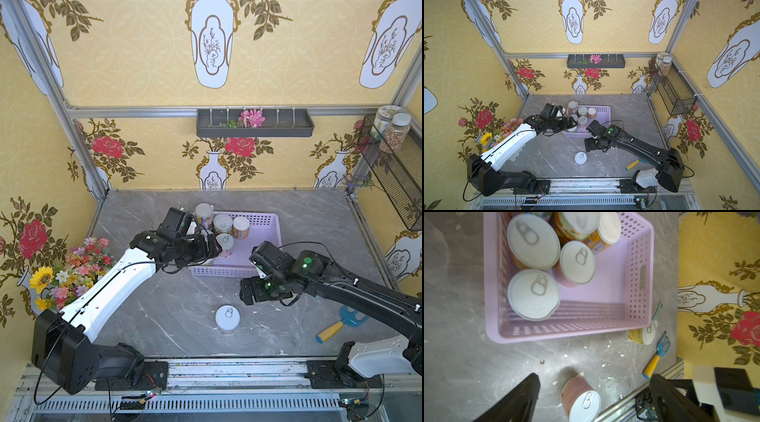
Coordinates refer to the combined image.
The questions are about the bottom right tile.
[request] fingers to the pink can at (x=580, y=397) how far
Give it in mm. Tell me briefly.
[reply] 182 mm in a straight line.
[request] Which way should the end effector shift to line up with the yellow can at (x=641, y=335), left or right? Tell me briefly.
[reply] Right, no doubt.
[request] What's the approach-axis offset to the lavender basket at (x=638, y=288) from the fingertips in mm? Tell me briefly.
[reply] Around 279 mm forward.
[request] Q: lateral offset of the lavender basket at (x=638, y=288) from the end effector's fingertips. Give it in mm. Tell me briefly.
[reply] 135 mm right, more or less.
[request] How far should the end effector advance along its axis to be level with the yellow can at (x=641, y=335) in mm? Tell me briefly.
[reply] About 217 mm, forward only.
